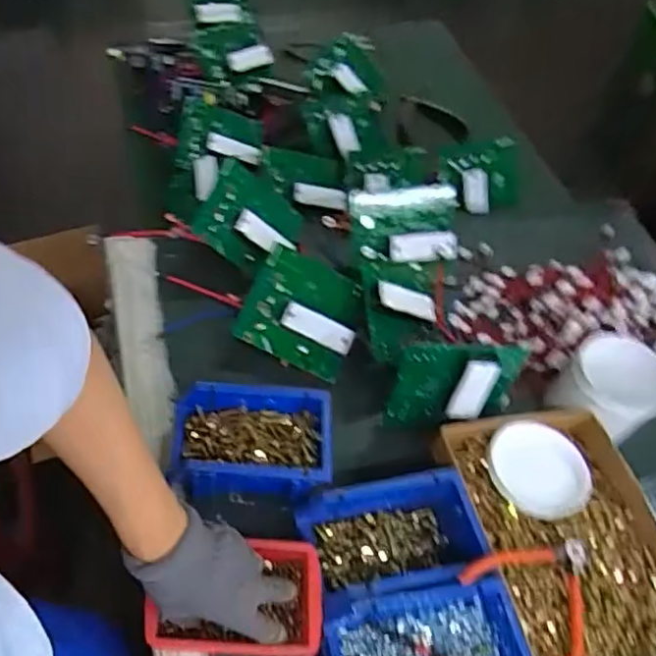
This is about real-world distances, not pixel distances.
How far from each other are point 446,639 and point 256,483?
0.22 metres

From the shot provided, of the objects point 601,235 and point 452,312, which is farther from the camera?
point 601,235

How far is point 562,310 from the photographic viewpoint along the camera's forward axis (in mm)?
836

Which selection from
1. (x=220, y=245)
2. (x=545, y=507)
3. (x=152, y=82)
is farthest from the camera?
(x=152, y=82)

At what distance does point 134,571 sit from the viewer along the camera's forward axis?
1.414 feet

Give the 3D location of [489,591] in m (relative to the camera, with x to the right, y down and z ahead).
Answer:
(0.140, 0.231, 0.535)

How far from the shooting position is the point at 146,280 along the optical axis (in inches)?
30.74

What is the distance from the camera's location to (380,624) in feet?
1.75

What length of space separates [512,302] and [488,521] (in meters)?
0.33

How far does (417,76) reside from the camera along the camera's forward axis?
1397 mm

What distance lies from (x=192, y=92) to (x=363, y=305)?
544 millimetres

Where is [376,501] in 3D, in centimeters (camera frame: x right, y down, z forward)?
(4.6, 17.0, 59.9)

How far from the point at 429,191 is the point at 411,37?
0.60 meters

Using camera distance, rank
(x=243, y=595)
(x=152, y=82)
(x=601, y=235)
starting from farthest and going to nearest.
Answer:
(x=152, y=82) → (x=601, y=235) → (x=243, y=595)

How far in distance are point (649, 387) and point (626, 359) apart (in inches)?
1.44

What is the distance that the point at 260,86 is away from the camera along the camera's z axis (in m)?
1.12

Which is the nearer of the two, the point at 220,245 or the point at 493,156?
the point at 220,245

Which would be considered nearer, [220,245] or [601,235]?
[220,245]

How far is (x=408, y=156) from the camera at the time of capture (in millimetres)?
983

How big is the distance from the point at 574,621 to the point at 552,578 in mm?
39

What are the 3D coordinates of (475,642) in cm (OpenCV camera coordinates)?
(13.1, 28.0, 53.9)

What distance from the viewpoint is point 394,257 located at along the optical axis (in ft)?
2.71

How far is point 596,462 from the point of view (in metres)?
0.67
